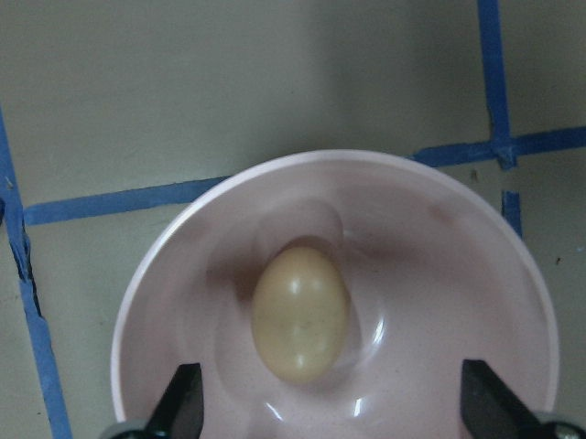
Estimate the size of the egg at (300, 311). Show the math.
True span ≈ 5.6 cm
Edges: (300, 247), (300, 382)
Span in the image = 382 - 247 = 135 px
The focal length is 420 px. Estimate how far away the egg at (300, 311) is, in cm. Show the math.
Depth = focal length × true span / span in the image = 420 × 5.6 / 135 = 17.4 cm
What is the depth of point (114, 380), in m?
0.137
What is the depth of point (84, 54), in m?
0.193
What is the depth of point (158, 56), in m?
0.194
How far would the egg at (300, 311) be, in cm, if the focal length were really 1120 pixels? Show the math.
Depth = focal length × true span / span in the image = 1120 × 5.6 / 135 = 46.5 cm
